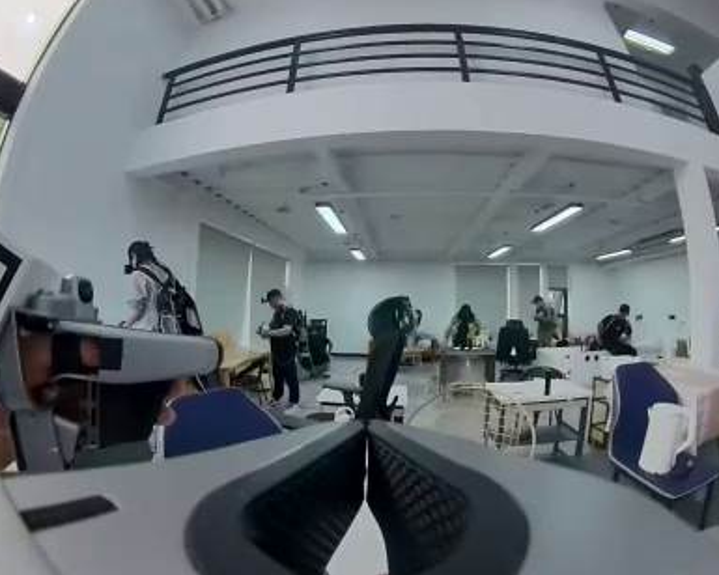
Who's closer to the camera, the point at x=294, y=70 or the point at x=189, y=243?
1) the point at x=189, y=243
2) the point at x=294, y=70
2)
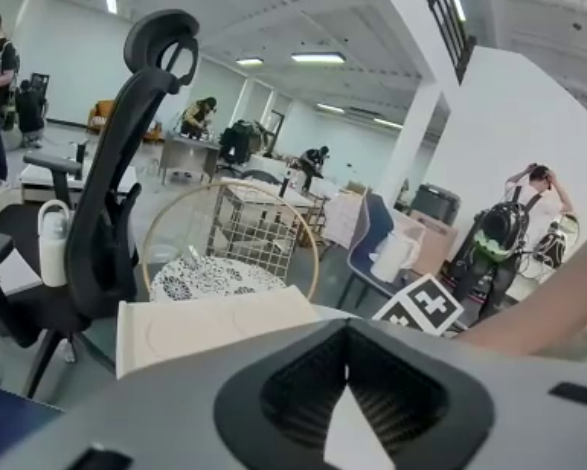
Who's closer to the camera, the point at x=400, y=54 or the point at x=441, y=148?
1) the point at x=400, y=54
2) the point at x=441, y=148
1)
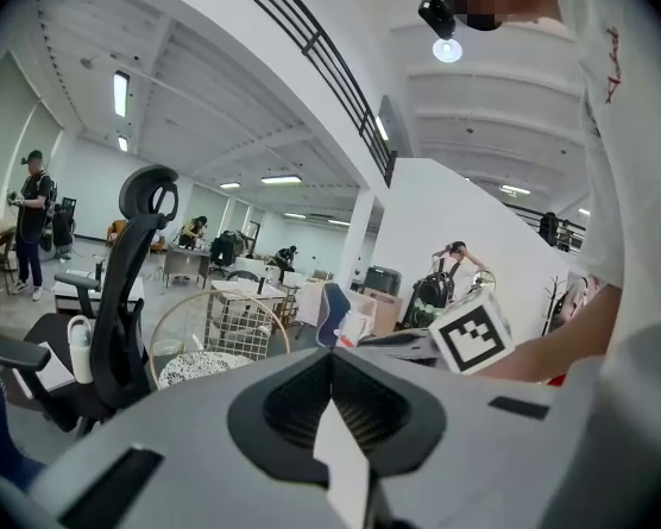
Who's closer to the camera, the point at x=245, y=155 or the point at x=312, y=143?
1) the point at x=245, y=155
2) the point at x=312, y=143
2)
